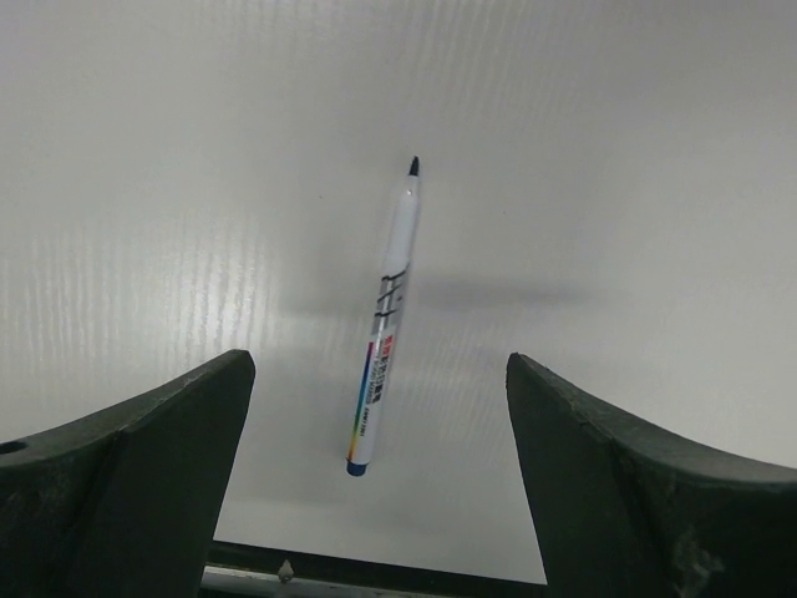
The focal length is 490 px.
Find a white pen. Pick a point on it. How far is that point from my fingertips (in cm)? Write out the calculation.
Where the fingertips would meet: at (401, 364), depth ≈ 14.9 cm
White pen: at (407, 208), depth ≈ 18.0 cm
Ahead = object depth - fingertip depth = 18.0 - 14.9 = 3.1 cm
Right of the fingertips ≈ 0.3 cm
Down from the fingertips ≈ -5.3 cm
Total distance = √(ahead² + right² + down²) = √(3.1² + 0.3² + (-5.3)²) = 6.1 cm
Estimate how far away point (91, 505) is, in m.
0.074
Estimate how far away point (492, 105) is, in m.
0.173
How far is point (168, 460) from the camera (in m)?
0.097
